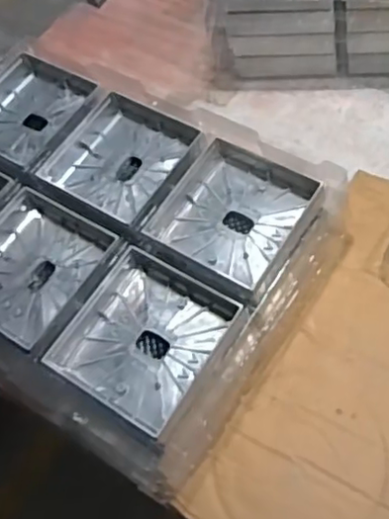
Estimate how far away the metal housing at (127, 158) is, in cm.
66.7
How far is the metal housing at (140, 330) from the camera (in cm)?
56.5
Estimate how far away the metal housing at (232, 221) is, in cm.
61.5
